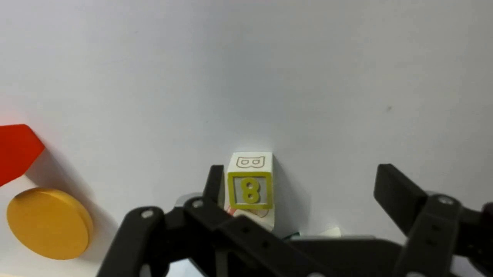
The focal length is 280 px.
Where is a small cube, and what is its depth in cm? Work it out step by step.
Location: (250, 187)
Endpoints: (250, 152), (250, 208)
Span in pixels = 208 - 152 = 56 px
Physical span ≈ 4.0 cm
Depth = focal length * physical span / span in pixels = 280 * 4.0 / 56 = 20.0 cm
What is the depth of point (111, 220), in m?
0.256
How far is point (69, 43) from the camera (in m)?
0.195
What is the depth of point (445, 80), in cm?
17.6
